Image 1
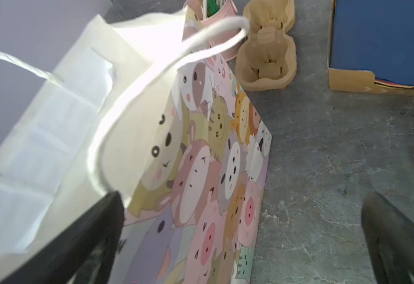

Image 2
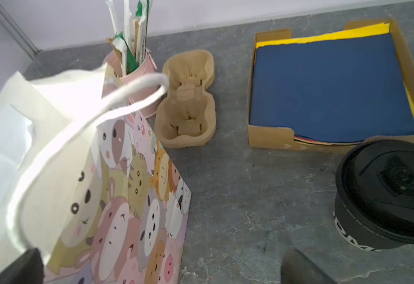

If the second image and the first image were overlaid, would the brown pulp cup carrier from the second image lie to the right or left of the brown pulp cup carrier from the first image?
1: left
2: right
1
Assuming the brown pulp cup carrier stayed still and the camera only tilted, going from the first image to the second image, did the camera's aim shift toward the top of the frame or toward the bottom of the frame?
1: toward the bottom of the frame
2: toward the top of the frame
2
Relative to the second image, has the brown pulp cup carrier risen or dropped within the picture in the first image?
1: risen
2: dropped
1
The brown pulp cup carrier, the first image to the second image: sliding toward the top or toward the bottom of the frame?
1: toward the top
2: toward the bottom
2
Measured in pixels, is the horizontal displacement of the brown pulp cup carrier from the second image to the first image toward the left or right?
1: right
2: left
1
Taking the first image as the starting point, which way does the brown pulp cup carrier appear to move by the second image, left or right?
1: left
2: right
1
